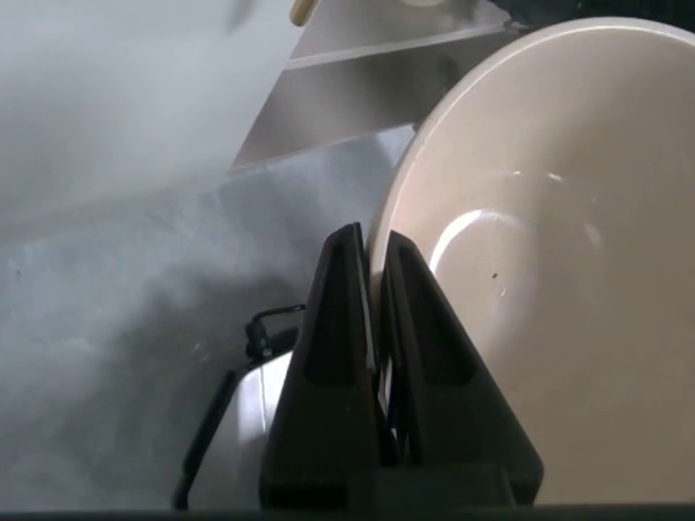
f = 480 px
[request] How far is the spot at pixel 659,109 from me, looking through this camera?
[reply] roughly 14.2 centimetres
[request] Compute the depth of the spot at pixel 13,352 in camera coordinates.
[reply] roughly 65.2 centimetres
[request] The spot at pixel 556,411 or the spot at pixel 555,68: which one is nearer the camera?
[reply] the spot at pixel 555,68
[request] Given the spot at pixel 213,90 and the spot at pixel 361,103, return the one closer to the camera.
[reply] the spot at pixel 213,90
